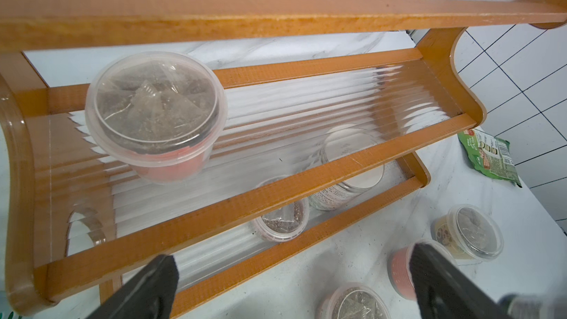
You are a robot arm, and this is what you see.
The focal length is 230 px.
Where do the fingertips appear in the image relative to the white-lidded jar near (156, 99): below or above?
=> Below.
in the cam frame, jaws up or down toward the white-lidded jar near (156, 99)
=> up
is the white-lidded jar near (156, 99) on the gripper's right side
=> No.
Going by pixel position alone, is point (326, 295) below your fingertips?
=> Yes.
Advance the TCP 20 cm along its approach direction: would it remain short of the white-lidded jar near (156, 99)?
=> No.
